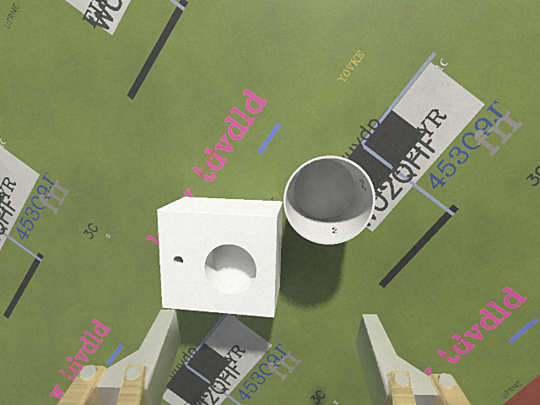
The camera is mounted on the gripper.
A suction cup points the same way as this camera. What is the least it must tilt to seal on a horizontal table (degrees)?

13

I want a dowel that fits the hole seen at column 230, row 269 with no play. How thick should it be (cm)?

3.0

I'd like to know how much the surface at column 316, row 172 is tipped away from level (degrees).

0

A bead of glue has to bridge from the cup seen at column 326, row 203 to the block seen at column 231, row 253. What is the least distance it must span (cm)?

0.6

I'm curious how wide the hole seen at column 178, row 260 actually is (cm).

0.6

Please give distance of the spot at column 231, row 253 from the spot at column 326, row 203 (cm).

6.6

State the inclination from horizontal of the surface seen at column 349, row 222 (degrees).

85

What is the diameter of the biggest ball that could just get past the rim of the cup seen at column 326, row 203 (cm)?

4.3

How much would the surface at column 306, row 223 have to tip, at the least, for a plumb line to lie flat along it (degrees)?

5

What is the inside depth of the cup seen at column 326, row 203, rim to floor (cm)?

3.8

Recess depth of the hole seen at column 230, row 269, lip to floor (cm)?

1.6

